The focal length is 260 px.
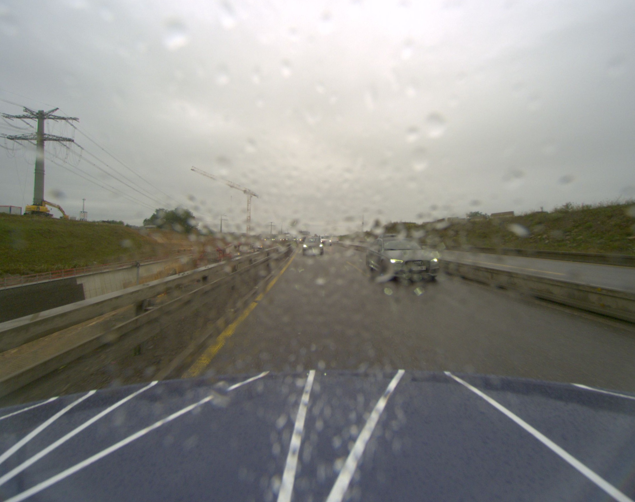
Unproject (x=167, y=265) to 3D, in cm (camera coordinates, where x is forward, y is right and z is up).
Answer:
(7040, -4040, -368)

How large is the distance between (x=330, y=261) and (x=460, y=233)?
27.5 m

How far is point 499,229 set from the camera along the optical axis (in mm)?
30939

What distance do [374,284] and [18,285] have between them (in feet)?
158

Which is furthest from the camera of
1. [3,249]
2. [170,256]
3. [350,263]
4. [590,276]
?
[170,256]

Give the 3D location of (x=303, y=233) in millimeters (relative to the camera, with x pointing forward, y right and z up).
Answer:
(69307, -3837, 4768)

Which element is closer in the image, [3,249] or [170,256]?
[3,249]

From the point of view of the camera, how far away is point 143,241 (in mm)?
73524

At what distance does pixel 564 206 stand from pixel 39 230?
79.3m

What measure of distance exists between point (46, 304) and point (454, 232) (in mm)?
59171

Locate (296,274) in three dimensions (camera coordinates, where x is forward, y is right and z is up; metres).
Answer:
(11.56, -0.90, -1.01)

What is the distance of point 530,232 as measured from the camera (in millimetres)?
25724

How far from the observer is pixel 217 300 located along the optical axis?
5.17m

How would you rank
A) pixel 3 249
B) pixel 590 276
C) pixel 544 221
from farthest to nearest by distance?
pixel 3 249 → pixel 544 221 → pixel 590 276

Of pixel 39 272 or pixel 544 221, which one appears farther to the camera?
pixel 39 272

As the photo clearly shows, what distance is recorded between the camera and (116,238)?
64.9 meters

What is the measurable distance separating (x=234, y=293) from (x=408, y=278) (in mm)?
5650

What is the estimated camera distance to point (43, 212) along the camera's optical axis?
5808 cm

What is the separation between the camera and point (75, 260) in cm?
4770

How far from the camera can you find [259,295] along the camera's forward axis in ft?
25.2

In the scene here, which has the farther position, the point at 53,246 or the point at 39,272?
the point at 53,246

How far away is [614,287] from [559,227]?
68.8ft

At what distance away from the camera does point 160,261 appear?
67411 mm
